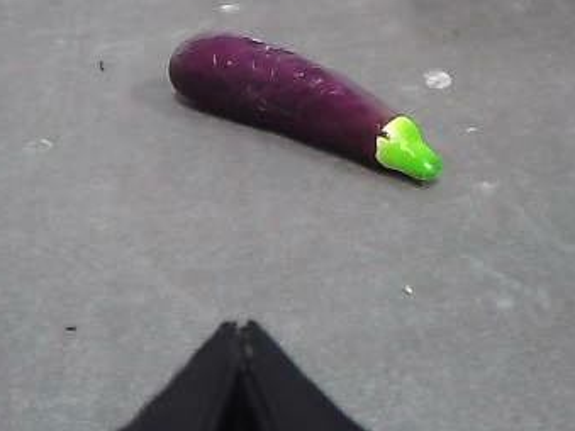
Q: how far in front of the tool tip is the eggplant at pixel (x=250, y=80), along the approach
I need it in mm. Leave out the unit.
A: 291
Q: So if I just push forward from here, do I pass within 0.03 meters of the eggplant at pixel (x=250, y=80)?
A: Yep.
